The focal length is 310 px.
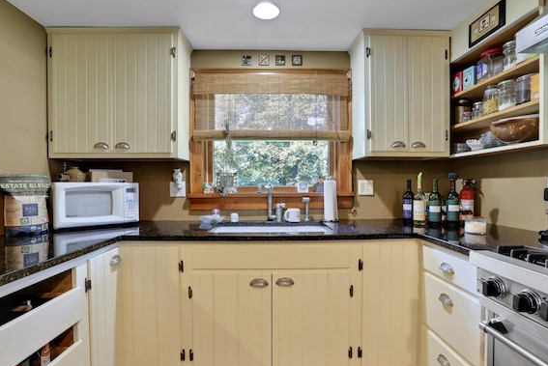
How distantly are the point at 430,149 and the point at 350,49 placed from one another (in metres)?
0.93

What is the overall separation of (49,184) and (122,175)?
428mm

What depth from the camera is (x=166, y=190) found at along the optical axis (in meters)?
2.29

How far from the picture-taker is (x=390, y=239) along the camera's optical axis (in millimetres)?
1675

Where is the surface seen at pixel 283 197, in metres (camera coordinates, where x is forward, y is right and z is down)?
(2.29, 0.07, 0.11)

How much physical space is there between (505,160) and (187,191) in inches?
83.2

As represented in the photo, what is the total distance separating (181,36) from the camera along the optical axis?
6.67ft

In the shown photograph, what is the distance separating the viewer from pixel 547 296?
0.87 m

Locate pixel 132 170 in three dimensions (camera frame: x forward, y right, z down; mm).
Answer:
(2293, -1050, -92)

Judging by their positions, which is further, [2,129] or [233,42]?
[233,42]

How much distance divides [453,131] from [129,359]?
2479 mm

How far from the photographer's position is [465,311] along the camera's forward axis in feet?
4.24

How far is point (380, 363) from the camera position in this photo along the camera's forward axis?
1.68 meters

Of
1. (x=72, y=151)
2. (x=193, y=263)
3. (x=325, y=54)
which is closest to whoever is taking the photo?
(x=193, y=263)

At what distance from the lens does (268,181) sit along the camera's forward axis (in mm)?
2365

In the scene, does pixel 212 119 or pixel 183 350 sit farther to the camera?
pixel 212 119

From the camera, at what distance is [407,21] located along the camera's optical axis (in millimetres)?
1908

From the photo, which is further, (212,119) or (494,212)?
(212,119)

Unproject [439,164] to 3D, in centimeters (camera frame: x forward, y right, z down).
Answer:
(234, 127, -14)

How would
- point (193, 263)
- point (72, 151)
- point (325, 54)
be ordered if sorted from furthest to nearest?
point (325, 54) → point (72, 151) → point (193, 263)

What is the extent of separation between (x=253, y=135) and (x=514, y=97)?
156cm

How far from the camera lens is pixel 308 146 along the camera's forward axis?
7.81ft

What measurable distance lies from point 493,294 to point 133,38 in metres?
2.30
